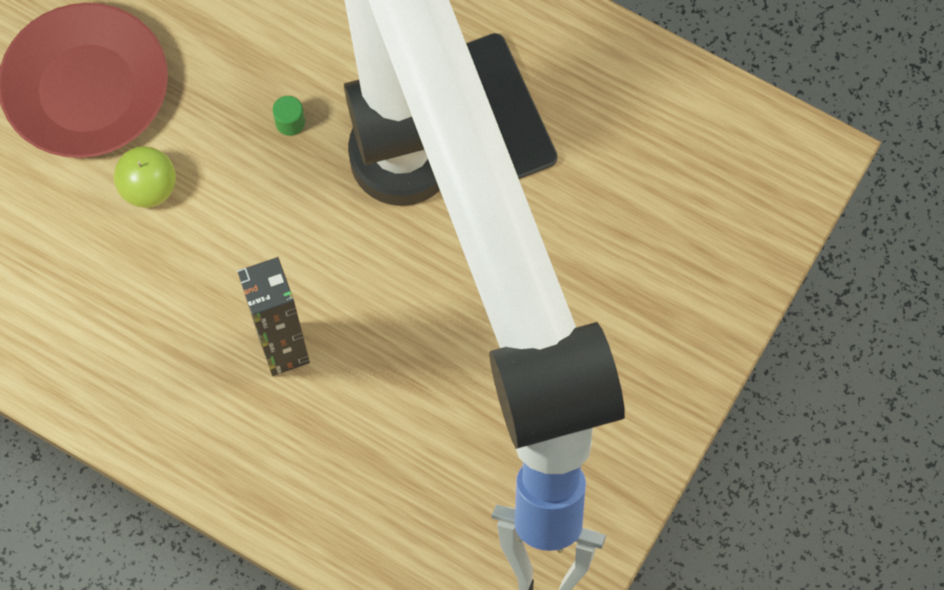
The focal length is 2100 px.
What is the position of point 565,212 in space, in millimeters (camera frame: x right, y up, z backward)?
(92, 81, -2060)

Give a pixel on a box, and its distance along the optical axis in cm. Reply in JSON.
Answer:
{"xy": [274, 316], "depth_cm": 184.9}

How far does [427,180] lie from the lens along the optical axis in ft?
6.67

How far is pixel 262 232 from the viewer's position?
205.3cm

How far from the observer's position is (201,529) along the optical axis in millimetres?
1959

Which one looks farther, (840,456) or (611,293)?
(840,456)

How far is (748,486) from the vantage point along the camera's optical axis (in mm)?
2597

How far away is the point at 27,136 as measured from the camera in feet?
6.76

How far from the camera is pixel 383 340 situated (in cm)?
201.7

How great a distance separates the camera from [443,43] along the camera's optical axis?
5.407 feet

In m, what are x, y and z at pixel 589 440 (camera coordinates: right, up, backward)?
(0.092, -0.114, -1.641)

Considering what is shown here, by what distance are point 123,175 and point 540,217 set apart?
1.334 feet

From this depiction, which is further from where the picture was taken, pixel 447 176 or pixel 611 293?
pixel 611 293

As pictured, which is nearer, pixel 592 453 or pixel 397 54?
pixel 397 54

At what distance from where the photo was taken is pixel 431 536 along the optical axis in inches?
77.00

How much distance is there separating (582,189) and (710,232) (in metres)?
0.13

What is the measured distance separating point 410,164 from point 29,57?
0.41 meters

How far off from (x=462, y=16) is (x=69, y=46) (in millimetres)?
397
